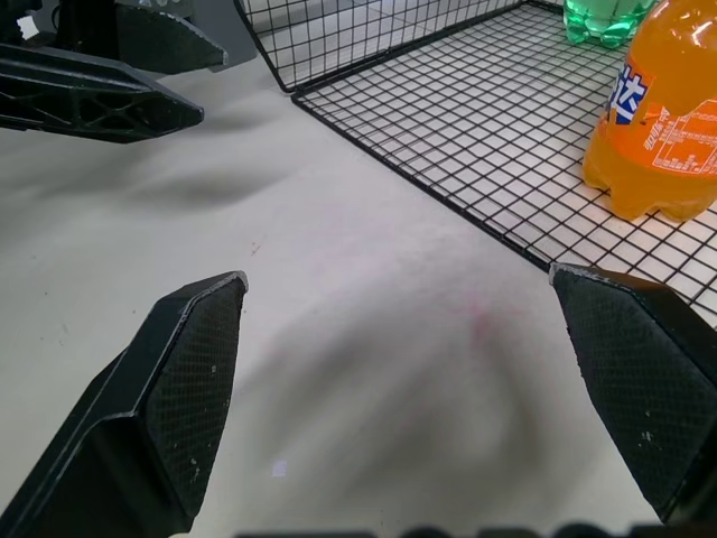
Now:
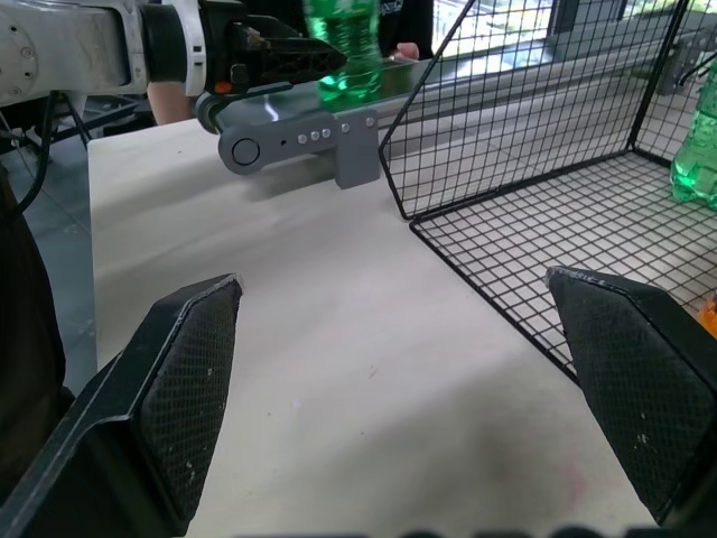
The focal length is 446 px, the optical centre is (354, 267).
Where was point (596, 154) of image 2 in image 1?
[489, 8]
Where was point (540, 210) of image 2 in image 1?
[434, 67]
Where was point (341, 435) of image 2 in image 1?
hidden
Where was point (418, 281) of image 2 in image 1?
[303, 153]
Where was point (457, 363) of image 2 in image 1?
[351, 227]
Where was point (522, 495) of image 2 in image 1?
[427, 344]
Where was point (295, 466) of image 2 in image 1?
hidden
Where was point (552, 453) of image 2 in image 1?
[457, 297]
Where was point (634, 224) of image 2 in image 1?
[530, 69]
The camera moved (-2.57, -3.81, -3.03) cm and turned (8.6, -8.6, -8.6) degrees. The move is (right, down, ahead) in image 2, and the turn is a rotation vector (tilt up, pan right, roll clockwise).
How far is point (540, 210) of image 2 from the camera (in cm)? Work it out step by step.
In image 1: (434, 67)
Lens distortion: small
Corrected for the turn = (434, 67) rotated by (-8.6, 8.6, 8.6) degrees = (524, 155)
Parallax in y = 155 − 210 = -55 px
Pixels from centre = 155 − 267 = -112 px
Depth = (focal length × move down − pixels from centre × move ahead) ÷ parallax = (446 × (-3.81) − (-112) × (-3.03)) ÷ (-55) = (-1699.26 − 339.36) ÷ (-55) = -2038.62 ÷ (-55) = 37.1 cm
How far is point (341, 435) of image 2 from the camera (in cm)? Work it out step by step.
In image 1: hidden, so can't triangulate
Estimated depth ≈ 21.5 cm
